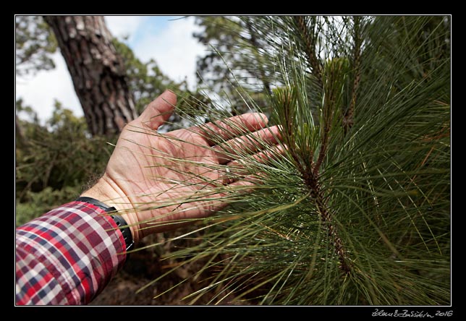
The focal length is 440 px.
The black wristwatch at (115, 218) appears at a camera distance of 418 millimetres.
